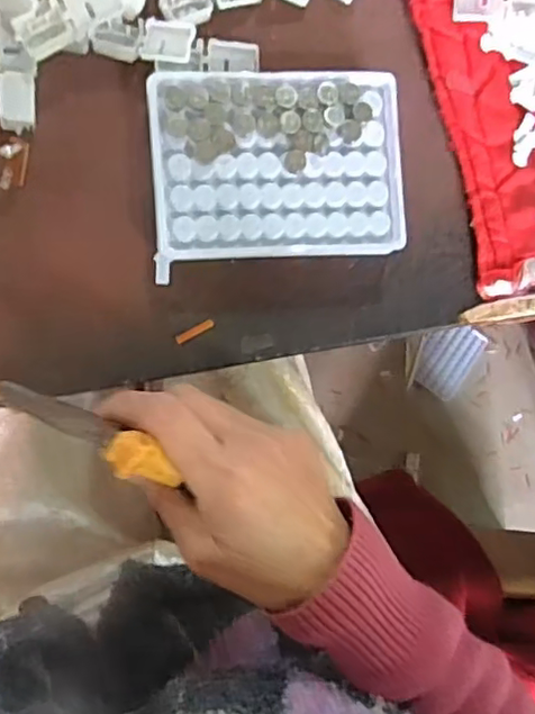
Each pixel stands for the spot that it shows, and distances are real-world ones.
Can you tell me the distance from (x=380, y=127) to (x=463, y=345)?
2.672 ft

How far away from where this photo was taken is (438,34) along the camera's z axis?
40.6 cm

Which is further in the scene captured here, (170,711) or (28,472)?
(28,472)

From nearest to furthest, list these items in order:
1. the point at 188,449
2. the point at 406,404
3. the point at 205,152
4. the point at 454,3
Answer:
the point at 188,449 < the point at 205,152 < the point at 454,3 < the point at 406,404

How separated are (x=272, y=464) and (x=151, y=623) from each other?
17.1cm

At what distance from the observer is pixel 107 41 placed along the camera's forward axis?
0.379 meters

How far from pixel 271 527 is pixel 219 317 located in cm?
13.2

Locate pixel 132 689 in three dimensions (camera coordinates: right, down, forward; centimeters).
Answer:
(-8.0, 19.6, 38.0)

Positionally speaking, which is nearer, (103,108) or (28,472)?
(103,108)

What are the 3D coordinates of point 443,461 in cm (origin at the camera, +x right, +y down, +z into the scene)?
(30.0, 18.0, 114.7)

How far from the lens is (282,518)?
0.961ft

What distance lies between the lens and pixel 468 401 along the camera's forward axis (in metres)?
1.148

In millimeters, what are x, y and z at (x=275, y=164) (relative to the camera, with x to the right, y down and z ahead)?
(4, -100, 370)

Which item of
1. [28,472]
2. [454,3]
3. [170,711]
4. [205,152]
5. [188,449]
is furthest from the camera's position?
[28,472]

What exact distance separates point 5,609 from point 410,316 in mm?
340

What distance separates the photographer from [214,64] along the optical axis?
0.385 m

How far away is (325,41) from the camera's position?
15.93 inches

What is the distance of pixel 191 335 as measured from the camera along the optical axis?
1.229ft

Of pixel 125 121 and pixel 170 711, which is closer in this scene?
pixel 170 711

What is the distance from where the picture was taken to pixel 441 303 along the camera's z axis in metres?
0.396

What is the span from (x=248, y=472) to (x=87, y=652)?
18.5 cm

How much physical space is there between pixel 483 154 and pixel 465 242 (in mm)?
50

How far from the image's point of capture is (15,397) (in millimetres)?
260
